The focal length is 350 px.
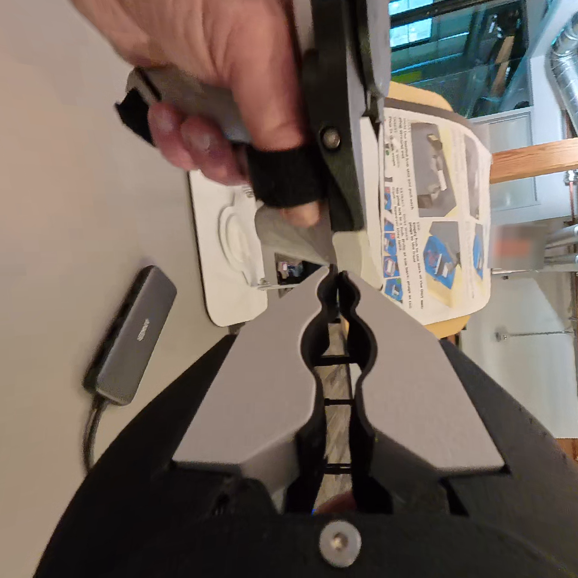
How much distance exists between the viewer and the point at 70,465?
0.249 metres

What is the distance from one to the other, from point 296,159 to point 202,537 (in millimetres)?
117

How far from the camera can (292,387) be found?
79 mm

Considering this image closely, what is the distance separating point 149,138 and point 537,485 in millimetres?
200

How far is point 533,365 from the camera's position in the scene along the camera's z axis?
3930 mm

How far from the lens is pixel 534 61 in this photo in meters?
3.319

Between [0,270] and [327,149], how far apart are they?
214 millimetres

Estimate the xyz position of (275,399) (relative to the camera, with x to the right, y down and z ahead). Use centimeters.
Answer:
(-0.2, 2.5, 7.7)

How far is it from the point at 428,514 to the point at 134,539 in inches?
1.82

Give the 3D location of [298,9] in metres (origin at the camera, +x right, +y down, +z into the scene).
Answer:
(0.004, -0.088, 0.115)

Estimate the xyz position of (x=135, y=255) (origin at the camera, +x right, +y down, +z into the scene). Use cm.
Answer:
(-13.1, -2.7, 32.8)

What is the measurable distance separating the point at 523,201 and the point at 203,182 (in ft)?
13.219

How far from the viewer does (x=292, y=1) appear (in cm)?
12.2

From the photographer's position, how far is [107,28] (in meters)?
0.143

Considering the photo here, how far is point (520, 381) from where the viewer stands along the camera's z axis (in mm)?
3988

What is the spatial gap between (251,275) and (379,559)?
482mm

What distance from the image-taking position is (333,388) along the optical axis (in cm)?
407.0

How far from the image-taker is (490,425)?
6.5 cm
